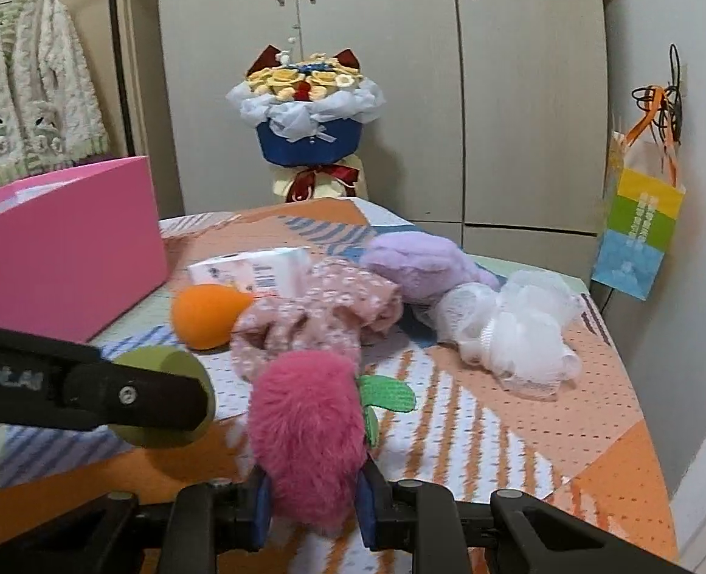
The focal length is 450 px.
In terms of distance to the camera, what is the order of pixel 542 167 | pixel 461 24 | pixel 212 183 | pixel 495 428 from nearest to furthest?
pixel 495 428 < pixel 461 24 < pixel 542 167 < pixel 212 183

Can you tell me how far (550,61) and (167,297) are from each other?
95.9 cm

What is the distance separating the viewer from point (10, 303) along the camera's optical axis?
213 mm

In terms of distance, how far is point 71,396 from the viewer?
0.09 m

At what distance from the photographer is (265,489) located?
0.331 ft

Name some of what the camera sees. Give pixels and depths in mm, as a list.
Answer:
- pink plush strawberry (307, 433): 112 mm

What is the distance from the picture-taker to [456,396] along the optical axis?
0.730 ft

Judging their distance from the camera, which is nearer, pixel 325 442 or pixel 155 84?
pixel 325 442

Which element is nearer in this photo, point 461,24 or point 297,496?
point 297,496

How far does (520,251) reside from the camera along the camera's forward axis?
42.09 inches

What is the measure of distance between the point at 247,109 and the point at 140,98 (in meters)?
0.62

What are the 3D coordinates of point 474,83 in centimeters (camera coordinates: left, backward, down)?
(-27.5, -92.7, -46.4)

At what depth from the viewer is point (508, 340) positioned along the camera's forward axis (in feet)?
0.73

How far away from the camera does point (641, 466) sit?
0.564 ft

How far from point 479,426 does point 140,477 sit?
0.16 meters

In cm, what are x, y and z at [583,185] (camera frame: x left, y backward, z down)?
(-55.1, -97.3, -25.9)

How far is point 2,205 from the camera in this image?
0.37m

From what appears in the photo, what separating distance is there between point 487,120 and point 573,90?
228 mm
